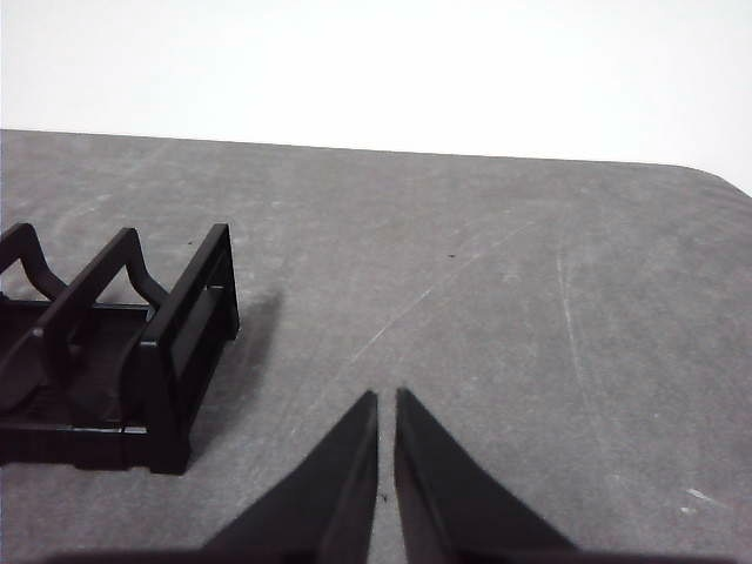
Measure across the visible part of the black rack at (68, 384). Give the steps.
Actual size ~ 12.6 cm
Opposite edges: (118, 467), (119, 231)
Size in pixels = sqrt((119 - 118)**2 + (467 - 231)**2) = 236 px
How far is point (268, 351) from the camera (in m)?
0.34
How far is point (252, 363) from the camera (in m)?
0.33
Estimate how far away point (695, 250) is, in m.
0.50
